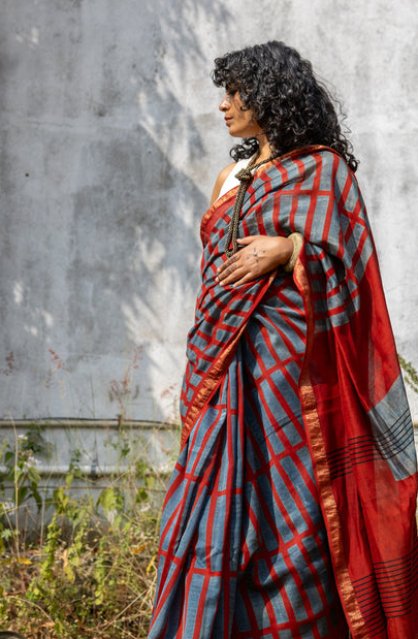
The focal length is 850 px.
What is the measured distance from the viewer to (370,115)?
4.62 metres

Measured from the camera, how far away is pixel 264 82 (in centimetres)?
288

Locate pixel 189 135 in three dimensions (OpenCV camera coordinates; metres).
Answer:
(-0.11, -1.00, 4.65)

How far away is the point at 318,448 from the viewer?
8.84 feet

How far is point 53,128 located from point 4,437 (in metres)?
1.69

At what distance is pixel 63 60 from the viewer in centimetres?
464

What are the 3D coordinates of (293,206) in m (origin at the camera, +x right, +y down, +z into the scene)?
(0.28, -0.37, 2.83)

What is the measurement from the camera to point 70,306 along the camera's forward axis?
15.0ft

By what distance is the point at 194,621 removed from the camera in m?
2.59

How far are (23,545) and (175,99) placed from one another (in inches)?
97.0

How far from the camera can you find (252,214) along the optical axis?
2.88 metres

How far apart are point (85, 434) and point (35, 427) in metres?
0.26

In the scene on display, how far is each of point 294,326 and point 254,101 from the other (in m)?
0.78

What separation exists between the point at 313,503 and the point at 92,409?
2.04 meters

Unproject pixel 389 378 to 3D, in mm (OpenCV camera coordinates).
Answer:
(588, 192, 2774)

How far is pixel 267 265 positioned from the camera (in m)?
2.78

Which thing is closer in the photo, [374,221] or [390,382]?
[390,382]

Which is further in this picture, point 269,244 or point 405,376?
point 405,376

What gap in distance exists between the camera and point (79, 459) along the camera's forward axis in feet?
14.5

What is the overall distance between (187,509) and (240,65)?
1.51 meters

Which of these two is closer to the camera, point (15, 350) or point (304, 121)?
point (304, 121)
